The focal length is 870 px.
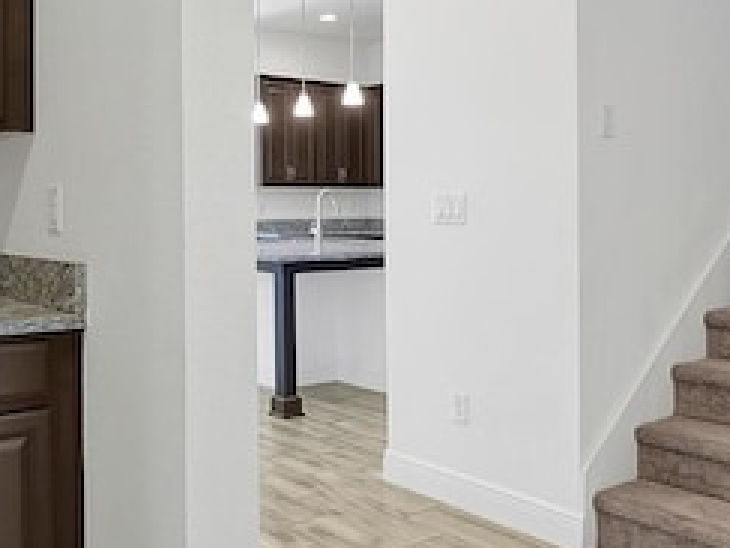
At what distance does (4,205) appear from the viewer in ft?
8.11

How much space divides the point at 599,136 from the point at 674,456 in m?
1.17

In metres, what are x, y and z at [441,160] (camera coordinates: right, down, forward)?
(0.29, -0.45, 3.49)

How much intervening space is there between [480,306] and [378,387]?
7.88 feet

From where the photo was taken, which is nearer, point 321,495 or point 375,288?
point 321,495

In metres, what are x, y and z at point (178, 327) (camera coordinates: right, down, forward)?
(-0.37, 0.10, 1.68)

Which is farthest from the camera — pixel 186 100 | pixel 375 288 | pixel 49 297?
pixel 375 288

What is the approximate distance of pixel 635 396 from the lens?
331 centimetres

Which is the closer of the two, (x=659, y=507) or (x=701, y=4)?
(x=659, y=507)

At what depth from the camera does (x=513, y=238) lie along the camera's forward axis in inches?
127

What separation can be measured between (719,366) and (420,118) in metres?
1.51

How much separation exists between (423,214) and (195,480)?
207 centimetres

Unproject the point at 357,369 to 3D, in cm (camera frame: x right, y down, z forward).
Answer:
(-7, 64, 582)

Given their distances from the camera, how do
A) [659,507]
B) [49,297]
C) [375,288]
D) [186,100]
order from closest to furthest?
[186,100] < [49,297] < [659,507] < [375,288]

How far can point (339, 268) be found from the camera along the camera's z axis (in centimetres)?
521

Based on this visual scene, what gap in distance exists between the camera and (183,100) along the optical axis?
1.64 m

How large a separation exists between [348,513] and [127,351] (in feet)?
5.72

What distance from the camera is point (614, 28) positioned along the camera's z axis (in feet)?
10.3

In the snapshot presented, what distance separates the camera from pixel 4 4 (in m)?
2.19

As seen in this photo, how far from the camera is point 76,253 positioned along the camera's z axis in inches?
81.0

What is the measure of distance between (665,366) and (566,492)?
28.1 inches

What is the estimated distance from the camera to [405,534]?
10.4ft

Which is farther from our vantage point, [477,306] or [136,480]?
[477,306]
